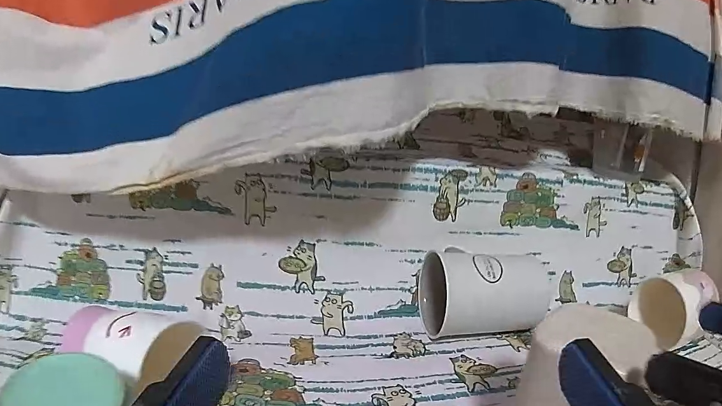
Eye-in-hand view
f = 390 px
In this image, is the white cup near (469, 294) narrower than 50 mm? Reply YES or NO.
NO
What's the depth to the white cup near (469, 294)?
32 cm
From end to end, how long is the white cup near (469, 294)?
13 cm
